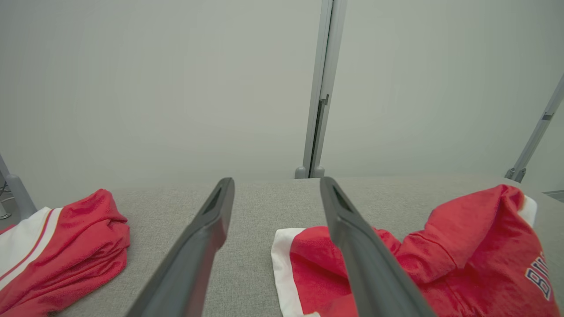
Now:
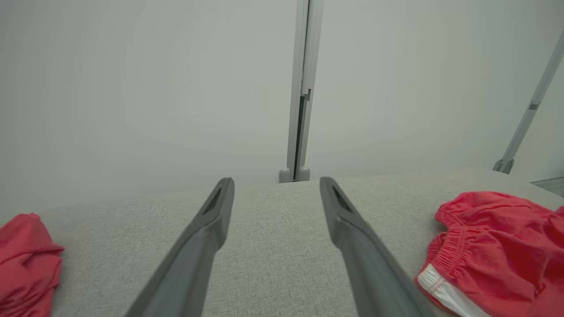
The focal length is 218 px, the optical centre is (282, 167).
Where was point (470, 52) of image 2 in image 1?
[484, 63]
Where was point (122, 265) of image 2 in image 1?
[177, 234]
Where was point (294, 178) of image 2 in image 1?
[309, 176]
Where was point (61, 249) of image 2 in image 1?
[126, 220]
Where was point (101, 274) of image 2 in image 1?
[161, 240]
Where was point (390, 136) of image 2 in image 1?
[402, 141]
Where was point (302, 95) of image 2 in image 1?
[320, 99]
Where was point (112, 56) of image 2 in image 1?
[154, 60]
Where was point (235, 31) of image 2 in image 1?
[263, 40]
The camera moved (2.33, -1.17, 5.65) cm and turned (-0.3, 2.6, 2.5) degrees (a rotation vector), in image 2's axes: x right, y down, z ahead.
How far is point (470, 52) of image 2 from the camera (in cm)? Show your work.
In image 1: (484, 63)
Lens distortion: too large to triangulate
Depth by eye ≈ 71.2 cm
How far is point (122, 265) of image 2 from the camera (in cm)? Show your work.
In image 1: (177, 234)
Lens distortion: too large to triangulate
Depth by eye ≈ 23.5 cm
